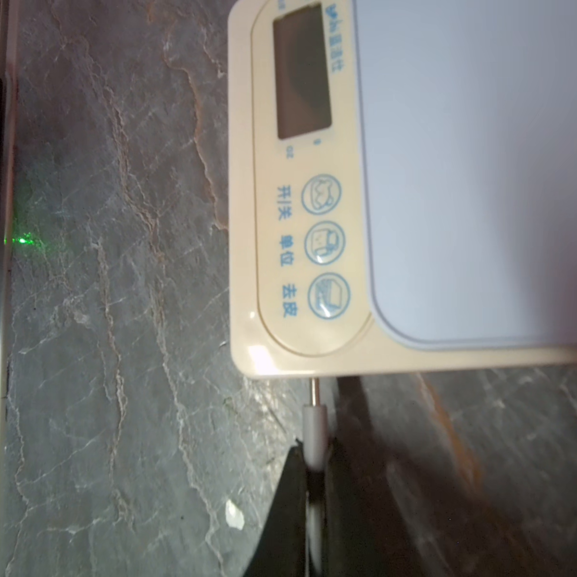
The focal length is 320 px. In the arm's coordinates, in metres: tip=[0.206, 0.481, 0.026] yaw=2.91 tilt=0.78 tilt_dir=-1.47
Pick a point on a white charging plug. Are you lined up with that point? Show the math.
White charging plug: pixel (315, 423)
Going straight down, the gripper lands at: (318, 459)
Error right in the picture ≈ 0.004 m
Error up in the picture ≈ 0.012 m
Picture right, in the arm's axes = (cos(yaw), sin(yaw)) = (cos(2.91), sin(2.91)) = (-0.973, 0.230)
Picture up, in the arm's axes = (-sin(yaw), cos(yaw)) = (-0.230, -0.973)
Move = error right · picture right + error up · picture up = 0.004 · (-0.973, 0.230) + 0.012 · (-0.230, -0.973) = (-0.007, -0.011) m
New position = tip + move = (0.206, 0.481) + (-0.007, -0.011) = (0.199, 0.470) m
Length of the move = √((-0.007)² + (-0.011)²) = 0.013 m
Lined up (within 0.02 m)? 0.013 < 0.02, so yes
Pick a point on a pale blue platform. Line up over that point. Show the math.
Pale blue platform: pixel (550, 175)
Going straight down, the gripper lands at: (318, 459)
Error right in the picture ≈ 0.063 m
Error up in the picture ≈ 0.064 m
Picture right, in the arm's axes = (cos(yaw), sin(yaw)) = (cos(2.91), sin(2.91)) = (-0.973, 0.230)
Picture up, in the arm's axes = (-sin(yaw), cos(yaw)) = (-0.230, -0.973)
Move = error right · picture right + error up · picture up = 0.063 · (-0.973, 0.230) + 0.064 · (-0.230, -0.973) = (-0.076, -0.048) m
New position = tip + move = (0.206, 0.481) + (-0.076, -0.048) = (0.130, 0.433) m
Length of the move = √((-0.076)² + (-0.048)²) = 0.090 m
Already lined up (within 0.02 m)? 0.090 ≥ 0.02, so no
